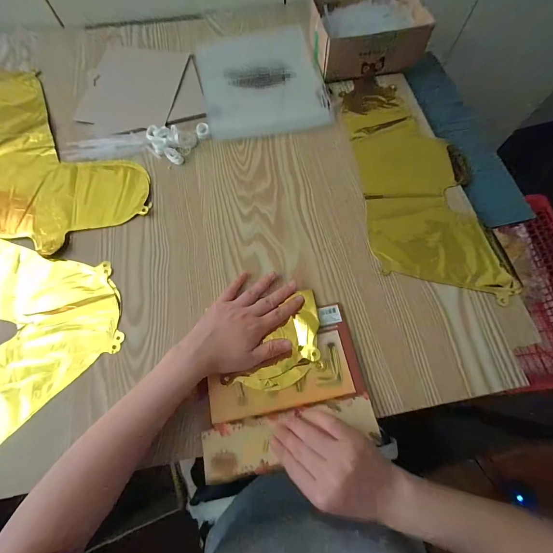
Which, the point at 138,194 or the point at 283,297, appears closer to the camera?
the point at 283,297

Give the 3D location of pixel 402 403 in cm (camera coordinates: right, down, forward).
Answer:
(14.6, 14.8, 32.6)

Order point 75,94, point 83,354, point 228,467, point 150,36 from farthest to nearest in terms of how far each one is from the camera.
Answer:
1. point 150,36
2. point 75,94
3. point 83,354
4. point 228,467

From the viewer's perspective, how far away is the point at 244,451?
0.307 meters

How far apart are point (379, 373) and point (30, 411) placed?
1.365ft

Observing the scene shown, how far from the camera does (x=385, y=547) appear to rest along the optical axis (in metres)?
0.263

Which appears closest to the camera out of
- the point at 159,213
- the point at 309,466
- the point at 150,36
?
the point at 309,466

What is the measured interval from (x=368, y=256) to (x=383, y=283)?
0.143 feet

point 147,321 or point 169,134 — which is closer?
point 147,321

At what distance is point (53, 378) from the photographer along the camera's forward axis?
343mm

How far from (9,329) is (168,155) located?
1.079ft

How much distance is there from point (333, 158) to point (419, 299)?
10.08 inches

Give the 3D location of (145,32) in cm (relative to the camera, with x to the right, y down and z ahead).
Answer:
(-27.1, -50.5, 58.2)

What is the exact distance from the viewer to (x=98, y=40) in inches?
22.13

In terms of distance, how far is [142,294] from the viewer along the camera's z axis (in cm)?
38.1

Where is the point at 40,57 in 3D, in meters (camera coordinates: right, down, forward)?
(-0.462, -0.429, 0.551)

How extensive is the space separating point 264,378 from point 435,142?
1.518ft

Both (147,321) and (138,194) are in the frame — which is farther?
(138,194)

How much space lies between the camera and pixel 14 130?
484 millimetres

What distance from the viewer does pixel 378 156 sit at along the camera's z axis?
0.462 m

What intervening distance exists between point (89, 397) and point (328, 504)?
287 millimetres

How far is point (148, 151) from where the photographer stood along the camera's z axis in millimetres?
467

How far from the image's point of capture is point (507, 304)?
14.31 inches
